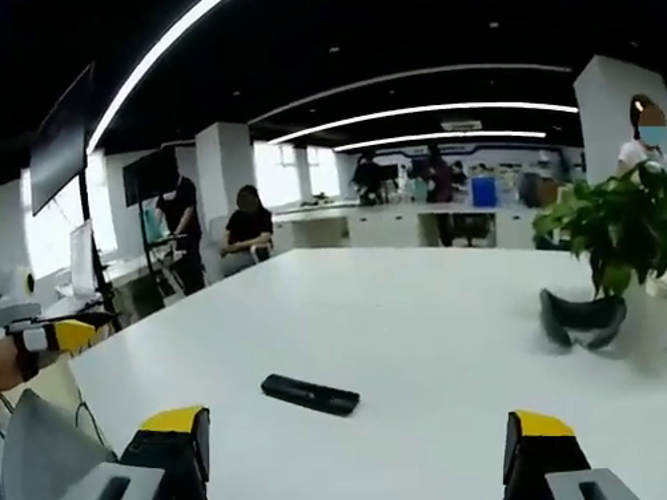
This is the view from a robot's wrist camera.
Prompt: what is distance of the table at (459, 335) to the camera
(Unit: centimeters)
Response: 45.8 cm.

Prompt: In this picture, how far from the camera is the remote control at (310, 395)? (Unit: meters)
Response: 0.347 m.

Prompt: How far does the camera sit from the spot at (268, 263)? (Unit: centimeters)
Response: 121.4 cm.

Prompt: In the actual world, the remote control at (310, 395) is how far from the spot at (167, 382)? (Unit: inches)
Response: 11.5 in.

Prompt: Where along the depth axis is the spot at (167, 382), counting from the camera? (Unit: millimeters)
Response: 413 mm.

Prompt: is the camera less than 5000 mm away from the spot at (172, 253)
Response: Yes.

